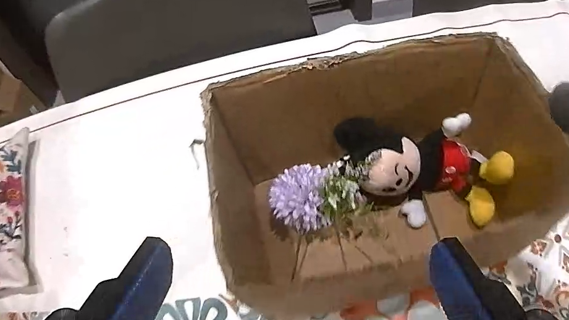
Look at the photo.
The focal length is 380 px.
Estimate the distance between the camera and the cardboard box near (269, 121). 0.295 m
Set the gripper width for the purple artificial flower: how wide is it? 0.043 m
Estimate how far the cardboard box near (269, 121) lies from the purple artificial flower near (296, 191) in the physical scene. 0.059 m
